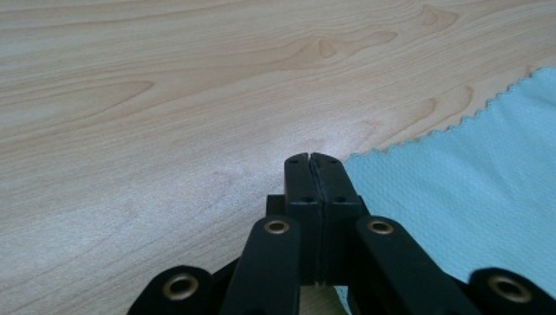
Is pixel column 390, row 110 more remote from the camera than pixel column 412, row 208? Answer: Yep.
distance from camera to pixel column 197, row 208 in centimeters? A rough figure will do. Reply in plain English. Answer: The camera is separated from pixel column 197, row 208 by 13 centimetres.
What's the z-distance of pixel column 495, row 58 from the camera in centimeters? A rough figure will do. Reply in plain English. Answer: The depth of pixel column 495, row 58 is 21 centimetres.
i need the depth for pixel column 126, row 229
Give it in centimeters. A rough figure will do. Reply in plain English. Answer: From the viewpoint of this photo, pixel column 126, row 229 is 12 centimetres away.
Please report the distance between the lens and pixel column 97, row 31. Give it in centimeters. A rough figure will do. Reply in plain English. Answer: Pixel column 97, row 31 sits 16 centimetres from the camera.
